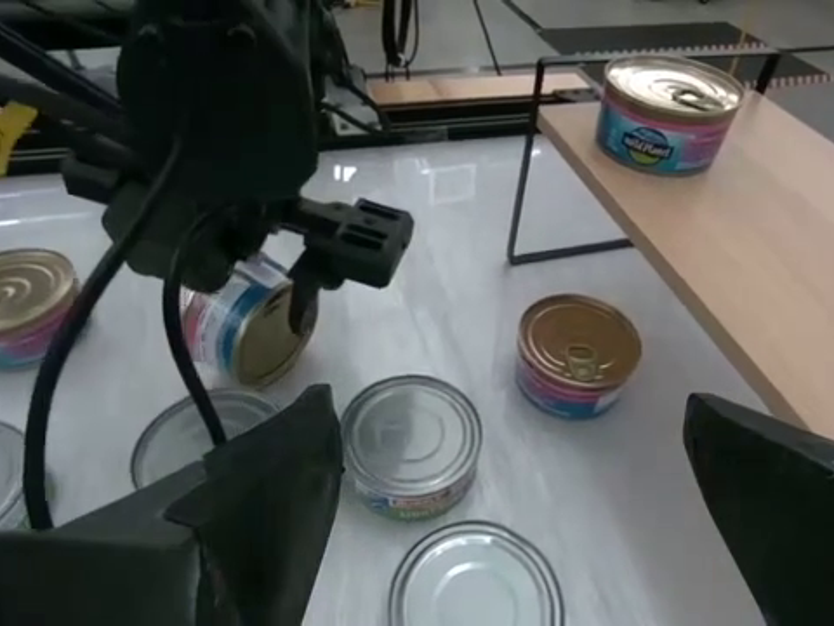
### Camera stays still; the gold-topped can at pixel (0, 301) moves. Right or left to be horizontally centred?
right

### The salmon can at pixel (673, 98) needs to end up where the gold-topped can at pixel (0, 301) is; how far left/right, up/down and forward/back should it go by the camera's axes?
left by 44.3 cm; down by 11.9 cm; forward by 5.0 cm

### For a robot that picked up the silver-topped can at pixel (410, 418), which way would it carry it to reach the gold-topped can at pixel (0, 301), left or right in the frame?
left

### Is the salmon can at pixel (673, 98) over 10 cm wide? True or false?
false

### To get the gold-topped can at pixel (0, 301) to the silver-topped can at pixel (410, 418), which way does it have to go in the frame: down or up?
down

